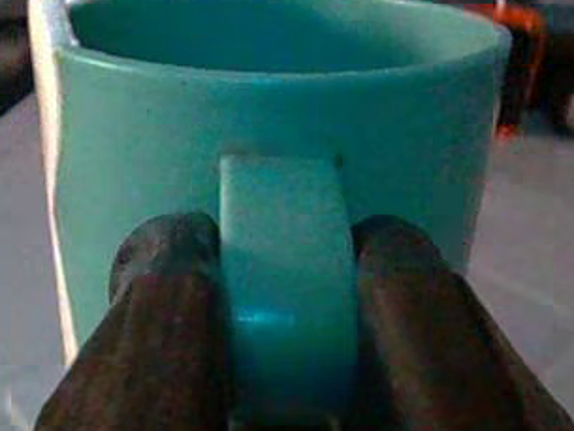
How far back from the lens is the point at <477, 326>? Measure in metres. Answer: 0.072 m.
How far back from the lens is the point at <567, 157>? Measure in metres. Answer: 0.516 m.
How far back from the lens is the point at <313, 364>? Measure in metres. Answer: 0.076 m.
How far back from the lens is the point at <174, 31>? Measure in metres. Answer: 0.177 m.
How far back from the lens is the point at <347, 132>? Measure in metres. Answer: 0.102 m.
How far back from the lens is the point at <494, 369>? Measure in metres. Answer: 0.068 m.
